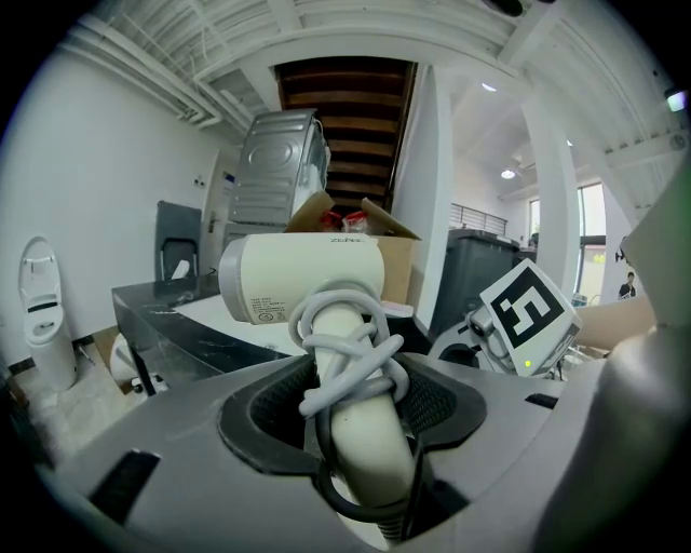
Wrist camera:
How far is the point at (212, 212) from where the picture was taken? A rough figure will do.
Judging by eye, the point at (212, 212) is 2010 millimetres from the camera.

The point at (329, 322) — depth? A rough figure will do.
The camera's distance to the point at (329, 322) comes out to 102 millimetres.

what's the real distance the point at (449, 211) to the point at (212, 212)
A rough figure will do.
The 3D distance between the point at (449, 211) and the point at (212, 212) comes to 3031 millimetres.

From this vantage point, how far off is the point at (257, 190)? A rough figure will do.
The z-distance from the camera to the point at (257, 190) is 884 millimetres.

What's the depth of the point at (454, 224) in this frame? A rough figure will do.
The range from the camera to the point at (454, 224) is 4640 millimetres.

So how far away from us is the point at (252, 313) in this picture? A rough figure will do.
The camera is separated from the point at (252, 313) by 109 millimetres.

